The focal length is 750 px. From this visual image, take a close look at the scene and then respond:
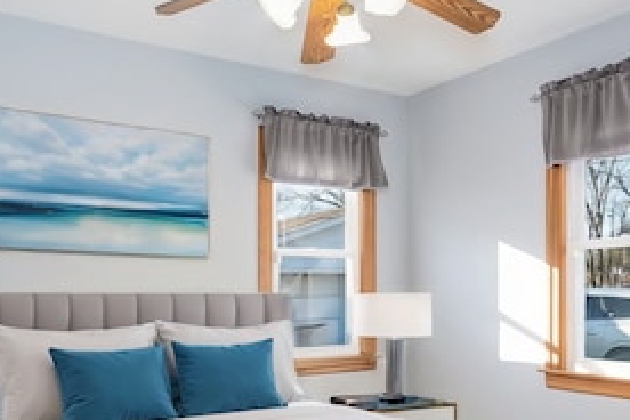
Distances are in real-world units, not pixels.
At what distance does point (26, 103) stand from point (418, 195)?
8.55ft

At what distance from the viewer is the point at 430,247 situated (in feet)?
16.8

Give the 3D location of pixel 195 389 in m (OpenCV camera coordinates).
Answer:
(-0.54, 0.81, 3.31)

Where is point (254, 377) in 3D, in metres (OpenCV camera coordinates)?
(-0.28, 0.79, 3.42)

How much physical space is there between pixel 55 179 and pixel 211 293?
1.06 metres

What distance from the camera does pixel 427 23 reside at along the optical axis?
13.3 ft

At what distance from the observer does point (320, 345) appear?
492cm

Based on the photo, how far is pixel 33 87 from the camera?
13.2ft

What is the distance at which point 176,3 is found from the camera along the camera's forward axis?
287cm

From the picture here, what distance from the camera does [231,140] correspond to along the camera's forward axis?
461 centimetres

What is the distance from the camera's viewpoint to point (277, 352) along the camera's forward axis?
3870 millimetres

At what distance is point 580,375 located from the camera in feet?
13.1

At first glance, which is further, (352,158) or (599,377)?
(352,158)

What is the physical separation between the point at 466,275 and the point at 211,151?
180 cm

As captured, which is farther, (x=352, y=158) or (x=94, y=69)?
(x=352, y=158)

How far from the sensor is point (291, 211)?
490cm

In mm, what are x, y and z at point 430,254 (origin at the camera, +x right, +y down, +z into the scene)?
(796, 316, 5110)

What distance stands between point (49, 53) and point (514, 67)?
105 inches

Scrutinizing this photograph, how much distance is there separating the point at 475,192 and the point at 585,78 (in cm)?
104

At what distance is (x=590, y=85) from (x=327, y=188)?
69.9 inches

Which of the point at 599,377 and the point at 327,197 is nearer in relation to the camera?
the point at 599,377
